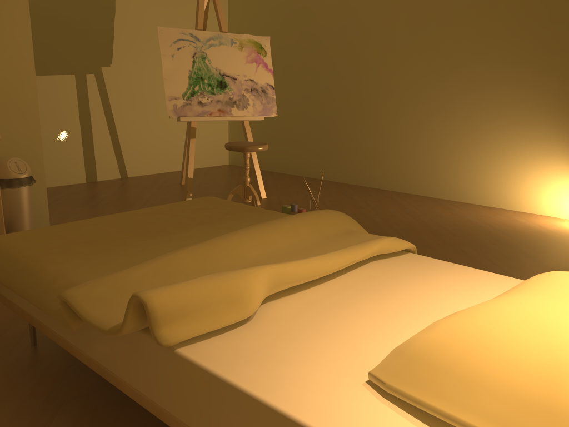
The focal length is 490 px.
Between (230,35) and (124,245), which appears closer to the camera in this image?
(124,245)

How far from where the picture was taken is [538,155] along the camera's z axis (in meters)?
4.08

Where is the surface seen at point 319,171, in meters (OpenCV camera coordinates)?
(0.39, -0.48, 5.60)

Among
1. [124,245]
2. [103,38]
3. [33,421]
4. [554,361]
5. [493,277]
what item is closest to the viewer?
[554,361]

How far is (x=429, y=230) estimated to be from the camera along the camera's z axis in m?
3.59

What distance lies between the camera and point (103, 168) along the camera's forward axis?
17.1 ft

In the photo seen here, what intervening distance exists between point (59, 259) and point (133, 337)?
1.67 ft

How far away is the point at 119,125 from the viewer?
5.28 metres

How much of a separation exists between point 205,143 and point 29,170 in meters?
3.27

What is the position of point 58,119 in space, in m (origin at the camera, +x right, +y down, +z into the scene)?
(-2.19, -0.91, 4.77)

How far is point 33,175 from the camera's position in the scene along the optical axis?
3331mm

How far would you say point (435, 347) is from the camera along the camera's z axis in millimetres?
946

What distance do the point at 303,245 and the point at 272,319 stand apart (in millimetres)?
527

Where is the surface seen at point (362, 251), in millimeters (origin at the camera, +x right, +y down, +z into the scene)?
(259, 126, 1632)

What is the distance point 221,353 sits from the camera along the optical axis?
1.11 meters

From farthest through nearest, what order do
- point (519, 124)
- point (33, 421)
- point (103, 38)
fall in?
1. point (103, 38)
2. point (519, 124)
3. point (33, 421)

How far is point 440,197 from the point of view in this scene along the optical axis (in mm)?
4698

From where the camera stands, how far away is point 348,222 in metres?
2.06

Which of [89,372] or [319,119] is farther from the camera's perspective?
[319,119]

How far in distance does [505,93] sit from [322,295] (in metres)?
3.48

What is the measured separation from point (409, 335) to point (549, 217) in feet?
11.2

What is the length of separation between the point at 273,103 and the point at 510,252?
240cm

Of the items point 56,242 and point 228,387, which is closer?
point 228,387
